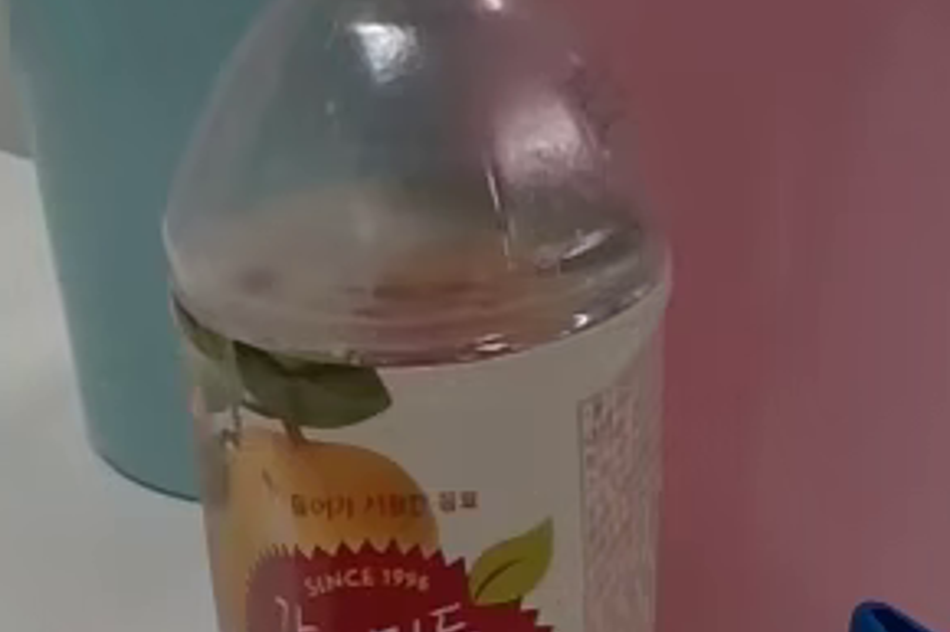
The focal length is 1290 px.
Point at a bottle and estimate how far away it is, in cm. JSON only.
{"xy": [417, 299], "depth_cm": 14.6}
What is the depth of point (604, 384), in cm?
15.6
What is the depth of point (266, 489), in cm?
16.0
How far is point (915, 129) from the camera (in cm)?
20.9
